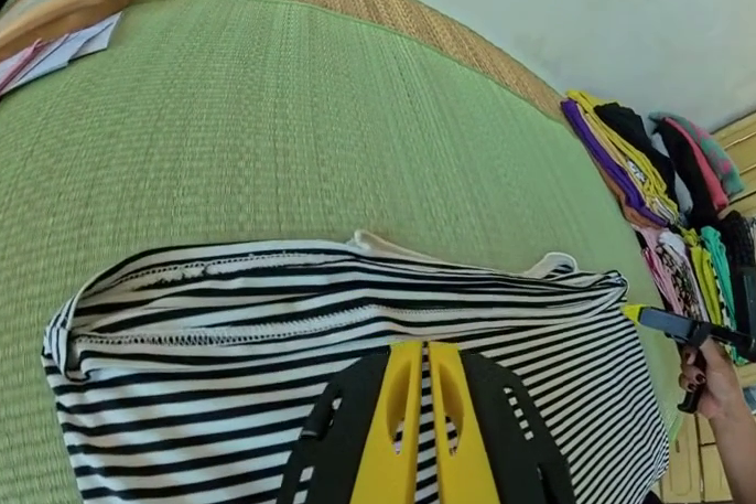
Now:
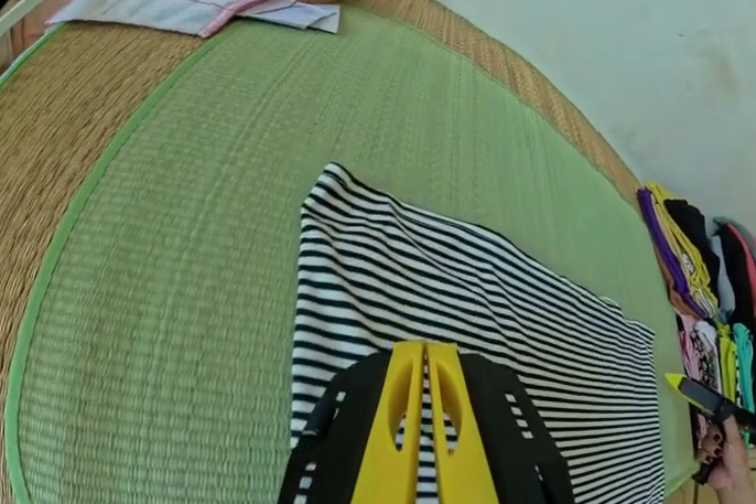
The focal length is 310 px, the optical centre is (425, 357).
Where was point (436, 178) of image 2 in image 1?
[248, 180]
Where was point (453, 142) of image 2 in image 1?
[276, 114]
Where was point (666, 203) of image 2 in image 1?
[596, 111]
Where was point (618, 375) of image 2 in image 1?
[590, 350]
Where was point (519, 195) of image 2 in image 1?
[397, 152]
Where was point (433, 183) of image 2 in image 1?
[243, 192]
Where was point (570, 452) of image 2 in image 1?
hidden
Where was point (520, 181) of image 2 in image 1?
[396, 131]
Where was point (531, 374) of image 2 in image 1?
hidden
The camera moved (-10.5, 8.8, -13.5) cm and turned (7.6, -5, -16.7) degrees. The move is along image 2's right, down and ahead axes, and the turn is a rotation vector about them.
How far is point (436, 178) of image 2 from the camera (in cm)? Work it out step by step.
In image 1: (248, 180)
Lens distortion: too large to triangulate
Depth: about 39.0 cm
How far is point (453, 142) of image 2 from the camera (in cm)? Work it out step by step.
In image 1: (276, 114)
Lens distortion: too large to triangulate
Depth: about 43.0 cm
